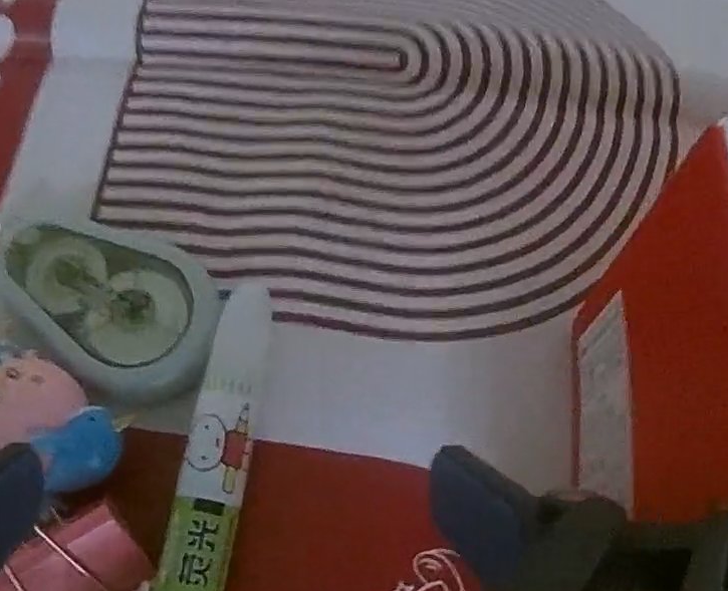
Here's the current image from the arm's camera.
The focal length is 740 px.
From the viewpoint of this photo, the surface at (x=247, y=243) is 24.1cm away.
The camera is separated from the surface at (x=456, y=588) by 20.2cm.
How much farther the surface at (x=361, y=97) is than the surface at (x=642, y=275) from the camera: 8.6cm.
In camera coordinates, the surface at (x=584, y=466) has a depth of 21.1cm.
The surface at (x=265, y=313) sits 21.9cm from the camera.
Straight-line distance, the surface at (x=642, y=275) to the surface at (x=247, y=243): 12.4cm.
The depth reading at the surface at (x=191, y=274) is 22.3cm.
